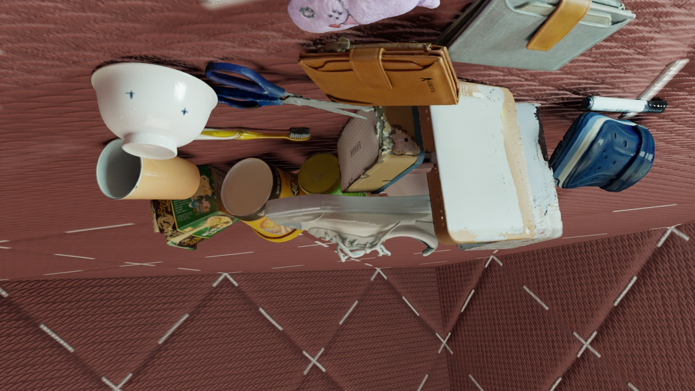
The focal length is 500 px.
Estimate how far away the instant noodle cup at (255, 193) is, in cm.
78.1
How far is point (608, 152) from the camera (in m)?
0.615
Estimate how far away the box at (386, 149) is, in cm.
62.4
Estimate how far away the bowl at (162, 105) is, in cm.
48.9
